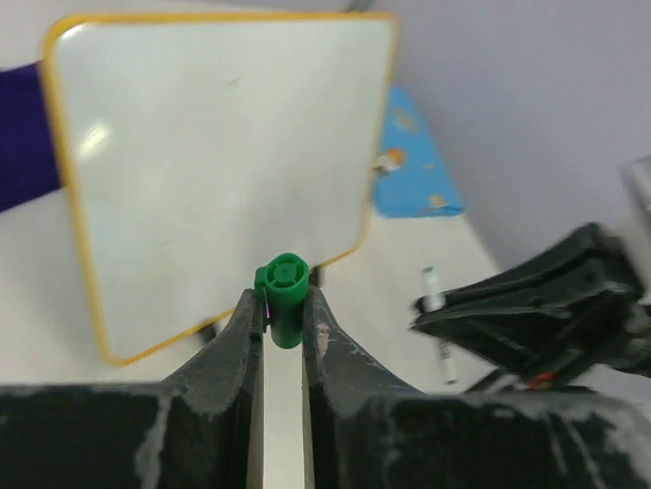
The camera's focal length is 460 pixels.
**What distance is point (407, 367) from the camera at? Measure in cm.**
~59.2 centimeters.

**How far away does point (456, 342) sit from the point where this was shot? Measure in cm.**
~33.0 centimeters.

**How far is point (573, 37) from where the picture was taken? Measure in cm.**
~69.5 centimeters.

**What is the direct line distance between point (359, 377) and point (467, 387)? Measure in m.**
~0.602 meters.

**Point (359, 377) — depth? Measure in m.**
~0.080 meters.

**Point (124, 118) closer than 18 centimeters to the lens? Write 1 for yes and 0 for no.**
0

